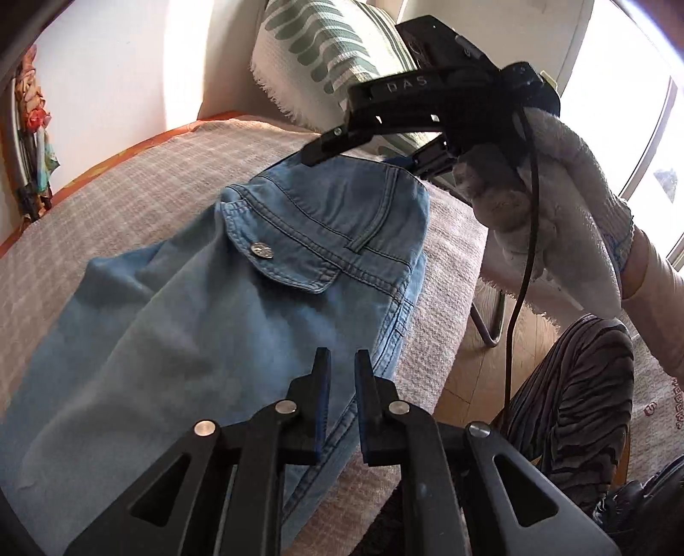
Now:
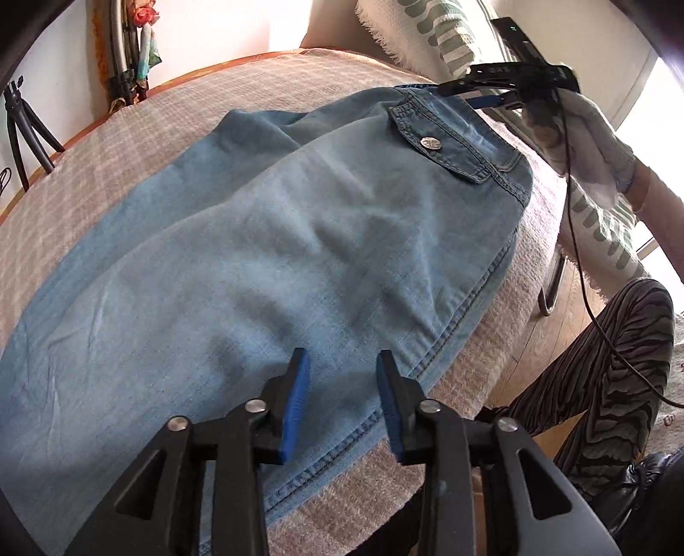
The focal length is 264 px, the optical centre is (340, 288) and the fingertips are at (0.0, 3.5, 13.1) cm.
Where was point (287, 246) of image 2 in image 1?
[143, 427]
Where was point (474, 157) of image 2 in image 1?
[315, 255]
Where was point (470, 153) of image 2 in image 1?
[309, 253]
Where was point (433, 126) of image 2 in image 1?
[267, 227]
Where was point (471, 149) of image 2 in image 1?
[311, 247]
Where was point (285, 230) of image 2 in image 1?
[137, 415]
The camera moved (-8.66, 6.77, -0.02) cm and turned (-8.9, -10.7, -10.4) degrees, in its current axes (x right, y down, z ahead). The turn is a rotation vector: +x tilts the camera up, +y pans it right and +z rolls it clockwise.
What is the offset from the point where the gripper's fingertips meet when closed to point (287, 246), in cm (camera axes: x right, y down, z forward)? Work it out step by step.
Same point in image 1: (143, 427)
Lens distortion: too large to triangulate
Depth by eye ~ 13.6 cm
Right of the camera = (x - centre x) * depth / focal length = (287 - 340) * 13.6 / 264 = -2.7 cm
Down from the camera = (y - centre y) * depth / focal length = (246 - 288) * 13.6 / 264 = -2.2 cm
Offset = (right, down, depth) - fingertips = (-2.7, -2.2, 13.6) - (0.0, 3.5, 13.1) = (-2.7, -5.7, 0.5) cm
Between the fingers? no
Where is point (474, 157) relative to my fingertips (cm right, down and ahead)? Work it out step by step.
Same point in image 1: (315, 255)
Lens distortion: too large to triangulate
Depth by eye ~ 18.6 cm
Right of the camera ~ 11.6 cm
Down from the camera ~ -11.4 cm
Offset = (right, down, depth) - fingertips = (11.6, -11.4, 18.6) - (0.0, 3.5, 13.1) = (11.6, -14.9, 5.5) cm
Between the fingers? no
